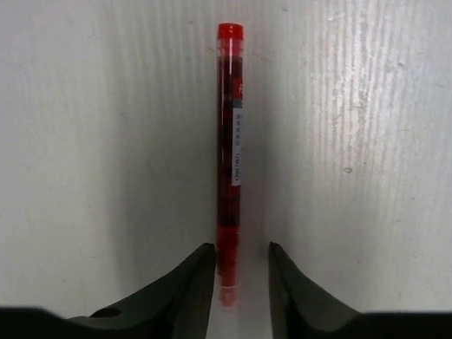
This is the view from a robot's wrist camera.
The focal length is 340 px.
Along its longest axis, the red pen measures five inches.
